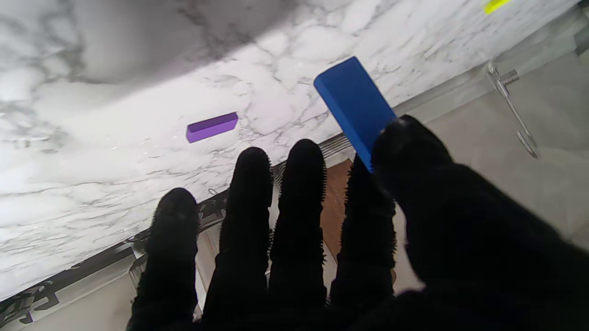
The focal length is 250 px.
Q1. In this picture, how far from the camera is the blue domino at (354,107)?
A1. approx. 8.9 cm

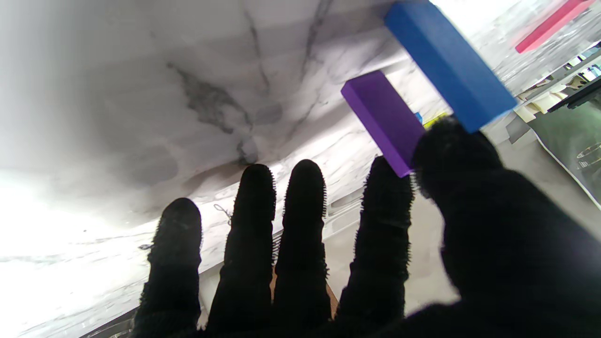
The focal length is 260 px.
Q2. In this picture, how far from the camera is the blue domino at (448,63)?
A2. approx. 7.0 cm

